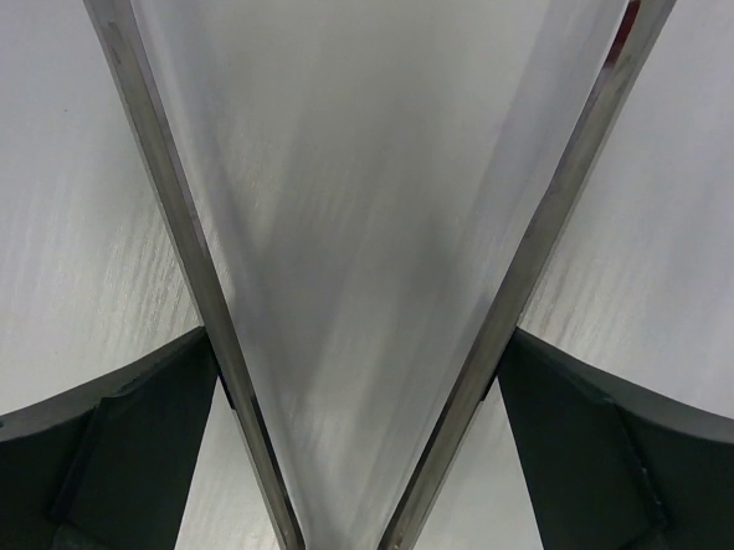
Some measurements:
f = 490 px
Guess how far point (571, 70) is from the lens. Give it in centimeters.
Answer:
13.7 cm.
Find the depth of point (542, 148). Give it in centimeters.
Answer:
14.1 cm.
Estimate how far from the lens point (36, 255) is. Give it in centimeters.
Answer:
14.5 cm.
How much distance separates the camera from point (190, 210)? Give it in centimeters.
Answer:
14.3 cm.
